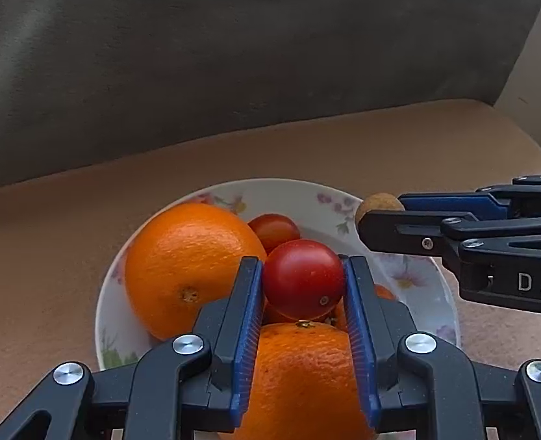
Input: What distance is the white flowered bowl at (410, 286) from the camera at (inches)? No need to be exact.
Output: 8 inches from the camera.
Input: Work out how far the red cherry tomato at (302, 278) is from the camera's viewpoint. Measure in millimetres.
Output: 109 millimetres, roughly.
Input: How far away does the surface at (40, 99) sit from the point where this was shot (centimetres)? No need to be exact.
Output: 19 centimetres from the camera.
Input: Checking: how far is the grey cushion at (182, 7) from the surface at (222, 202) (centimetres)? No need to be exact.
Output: They're about 12 centimetres apart.
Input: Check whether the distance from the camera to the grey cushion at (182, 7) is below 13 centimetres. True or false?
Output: false
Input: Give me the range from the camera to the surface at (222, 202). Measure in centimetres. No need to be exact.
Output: I'd say 23 centimetres.
